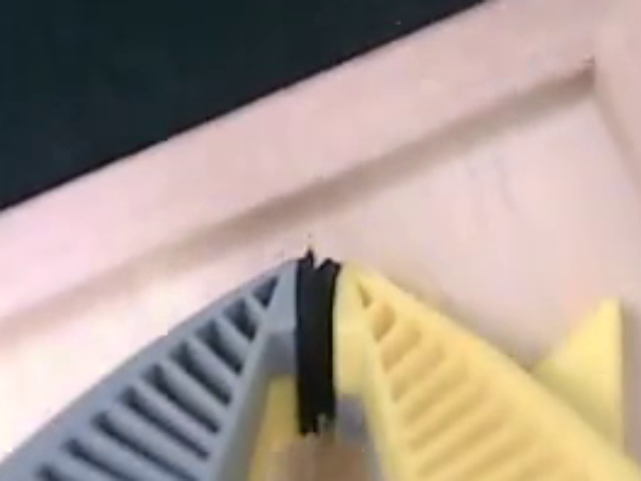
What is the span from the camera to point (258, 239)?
0.123 m

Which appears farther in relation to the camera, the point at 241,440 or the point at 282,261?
the point at 282,261

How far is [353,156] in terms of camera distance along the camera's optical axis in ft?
0.394

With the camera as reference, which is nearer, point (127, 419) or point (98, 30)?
point (127, 419)

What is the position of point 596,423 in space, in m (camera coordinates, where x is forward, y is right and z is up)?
(0.117, 0.029, -0.019)

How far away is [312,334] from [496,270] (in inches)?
0.85

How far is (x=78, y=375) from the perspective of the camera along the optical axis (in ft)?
0.405

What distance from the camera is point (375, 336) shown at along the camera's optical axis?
11.3 cm

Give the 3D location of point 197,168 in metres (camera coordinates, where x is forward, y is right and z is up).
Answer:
(0.121, -0.013, 0.008)

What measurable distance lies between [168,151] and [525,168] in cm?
3.9

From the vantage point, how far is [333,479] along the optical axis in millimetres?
122

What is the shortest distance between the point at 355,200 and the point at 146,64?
2.8 cm

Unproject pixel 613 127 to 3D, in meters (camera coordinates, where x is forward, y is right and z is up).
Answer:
(0.121, 0.033, 0.013)

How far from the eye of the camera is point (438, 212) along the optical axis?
123 mm

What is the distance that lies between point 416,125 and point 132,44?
3.4cm

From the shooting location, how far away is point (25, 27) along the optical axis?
125 mm

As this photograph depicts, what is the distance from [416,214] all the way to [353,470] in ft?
0.093

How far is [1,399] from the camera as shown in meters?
0.123

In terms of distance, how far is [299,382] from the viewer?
4.65 inches

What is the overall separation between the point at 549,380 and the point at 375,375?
2.3 cm
